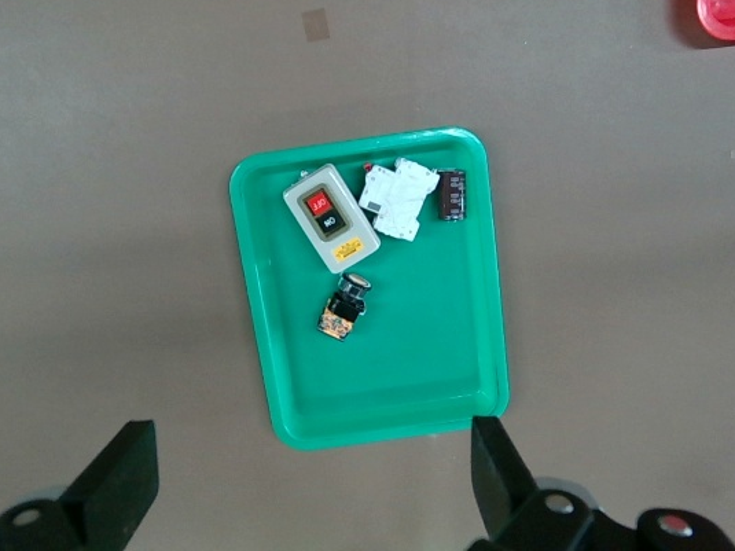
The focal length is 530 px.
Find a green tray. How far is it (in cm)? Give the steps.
Position in the image: (421, 366)
Edge pixels: (353, 141), (394, 438)
Size in pixels = √((394 − 353)² + (438 − 141)²) = 300 px
Physical size ≈ 33.5 cm
Depth = focal length × physical size / size in pixels = 530 × 33.5 / 300 = 59.2 cm
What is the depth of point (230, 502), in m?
0.638
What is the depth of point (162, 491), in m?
0.633
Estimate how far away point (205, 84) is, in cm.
55.1
